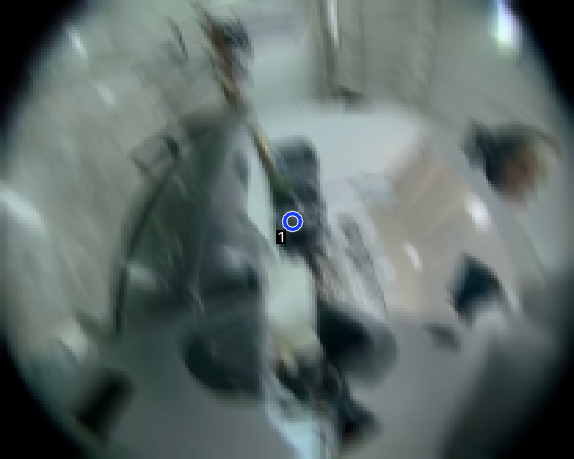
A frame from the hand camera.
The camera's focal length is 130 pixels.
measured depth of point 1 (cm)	68
